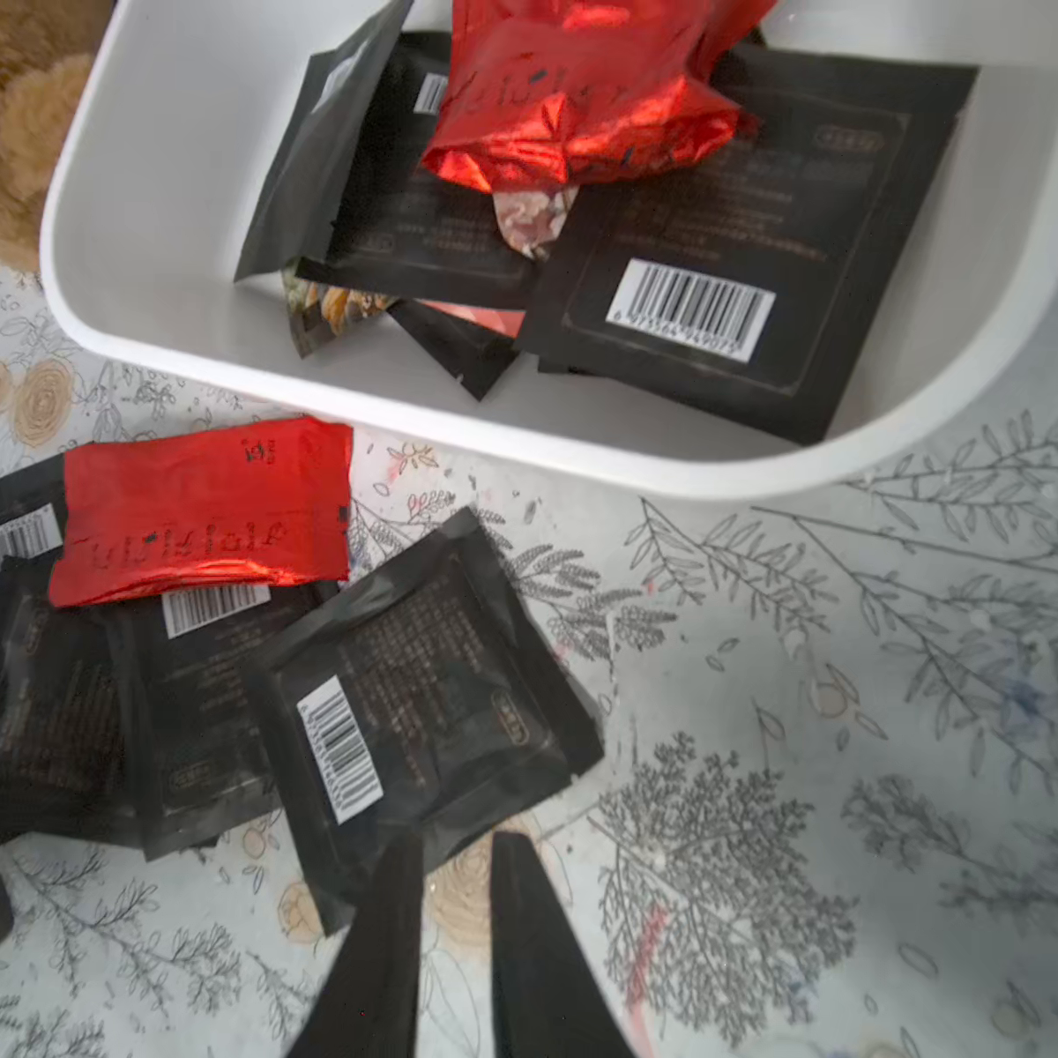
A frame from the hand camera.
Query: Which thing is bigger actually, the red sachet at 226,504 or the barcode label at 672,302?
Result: the red sachet
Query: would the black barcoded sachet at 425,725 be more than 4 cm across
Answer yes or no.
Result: yes
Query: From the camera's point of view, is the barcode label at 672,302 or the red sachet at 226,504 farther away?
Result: the red sachet
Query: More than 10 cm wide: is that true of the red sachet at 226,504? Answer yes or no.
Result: no
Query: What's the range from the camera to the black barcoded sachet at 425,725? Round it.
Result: about 17 cm
